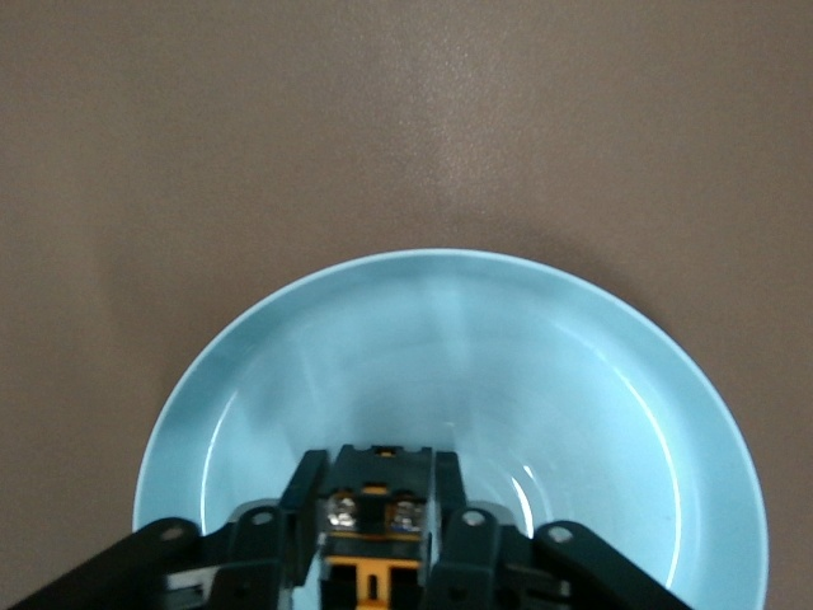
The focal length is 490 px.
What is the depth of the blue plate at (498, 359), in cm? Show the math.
True size: about 15.9 cm
Opposite edges: (186, 371), (747, 453)
Apparent size = sqrt((747 - 186)^2 + (453 - 371)^2) = 567 px
Distance = focal length * true size / apparent size = 490 * 15.9 / 567 = 13.7 cm
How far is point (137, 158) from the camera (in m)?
0.153
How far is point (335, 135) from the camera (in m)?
0.149
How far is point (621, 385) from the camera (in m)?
0.146
